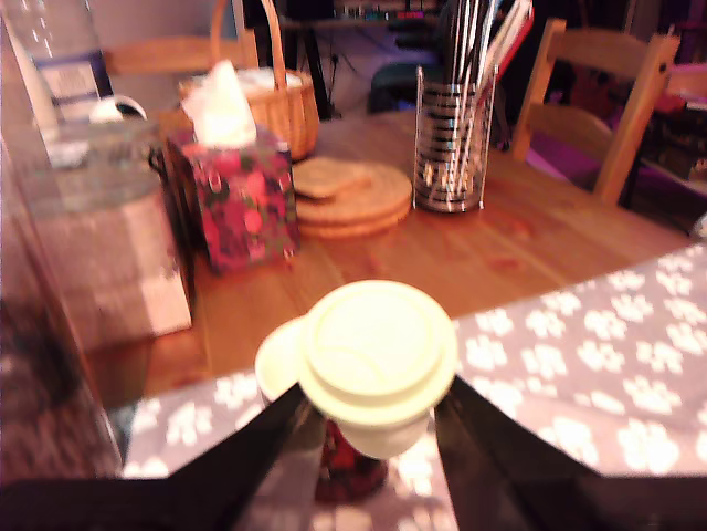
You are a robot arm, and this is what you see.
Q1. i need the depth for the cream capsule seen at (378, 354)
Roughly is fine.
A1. The picture puts the cream capsule seen at (378, 354) at a depth of 11cm.

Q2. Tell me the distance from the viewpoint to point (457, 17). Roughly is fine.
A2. The estimated depth of point (457, 17) from the camera is 52cm.

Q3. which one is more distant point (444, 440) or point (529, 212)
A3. Depth comparison of point (444, 440) and point (529, 212): the farther is point (529, 212).

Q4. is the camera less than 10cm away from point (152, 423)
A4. Nope

